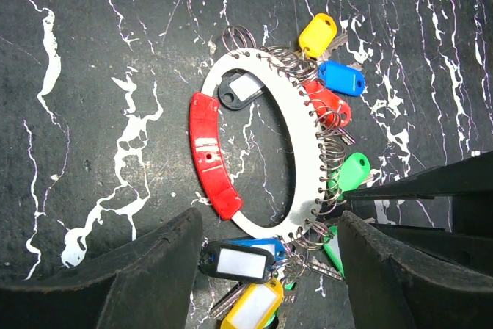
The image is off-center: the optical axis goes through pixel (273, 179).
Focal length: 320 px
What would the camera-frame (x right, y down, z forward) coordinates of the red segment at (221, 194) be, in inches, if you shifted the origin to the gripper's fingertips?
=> (-1.2, -0.3, 1.9)
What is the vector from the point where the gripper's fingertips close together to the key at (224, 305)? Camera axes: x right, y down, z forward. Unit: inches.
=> (-1.1, 2.4, 1.9)
